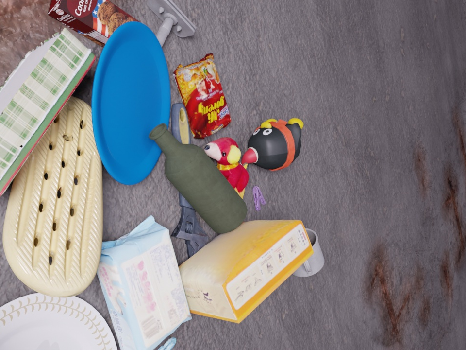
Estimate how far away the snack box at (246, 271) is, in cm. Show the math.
Opposite edges: (189, 309), (302, 222)
True size: about 22.9 cm
Apparent size = sqrt((302 - 189)^2 + (309 - 222)^2) = 143 px
Focal length: about 450 px
Distance from the camera = focal length * true size / apparent size = 450 * 22.9 / 143 = 72.1 cm
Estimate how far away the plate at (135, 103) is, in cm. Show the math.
Opposite edges: (130, 21), (130, 184)
True size: about 23.0 cm
Apparent size = 184 - 21 = 163 px
Distance from the camera = focal length * true size / apparent size = 450 * 23.0 / 163 = 63.5 cm
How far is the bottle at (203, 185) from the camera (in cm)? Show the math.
Opposite edges: (154, 127), (238, 226)
True size: about 20.4 cm
Apparent size = sqrt((238 - 154)^2 + (226 - 127)^2) = 130 px
Distance from the camera = focal length * true size / apparent size = 450 * 20.4 / 130 = 70.6 cm
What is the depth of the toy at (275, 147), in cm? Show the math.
Opposite edges: (241, 163), (303, 122)
True size: about 14.4 cm
Apparent size = sqrt((303 - 241)^2 + (163 - 122)^2) = 74 px
Distance from the camera = focal length * true size / apparent size = 450 * 14.4 / 74 = 87.6 cm
